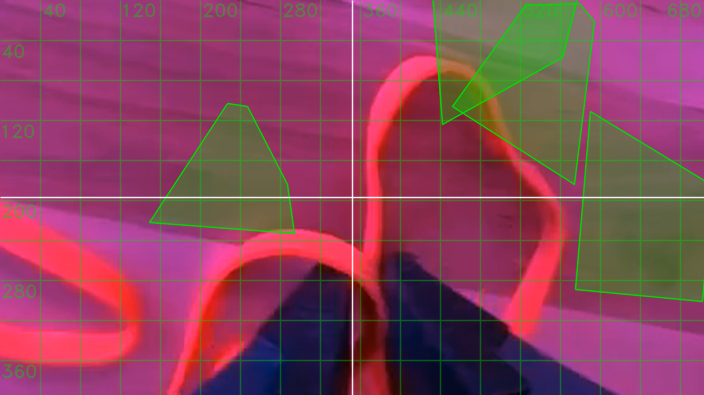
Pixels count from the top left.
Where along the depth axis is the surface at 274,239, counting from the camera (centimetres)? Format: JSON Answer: {"estimate_cm": 10.3}
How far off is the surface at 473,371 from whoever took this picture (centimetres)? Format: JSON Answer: {"estimate_cm": 6.6}
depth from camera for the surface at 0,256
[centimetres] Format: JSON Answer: {"estimate_cm": 9.5}
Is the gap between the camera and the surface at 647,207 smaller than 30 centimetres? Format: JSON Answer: {"estimate": true}
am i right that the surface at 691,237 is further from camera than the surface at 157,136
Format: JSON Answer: {"estimate": true}
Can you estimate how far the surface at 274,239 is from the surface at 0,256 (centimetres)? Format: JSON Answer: {"estimate_cm": 4.5}
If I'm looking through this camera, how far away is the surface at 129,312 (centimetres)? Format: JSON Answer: {"estimate_cm": 10.3}
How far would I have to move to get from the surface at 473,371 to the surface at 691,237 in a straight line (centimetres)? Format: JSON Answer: {"estimate_cm": 8.0}
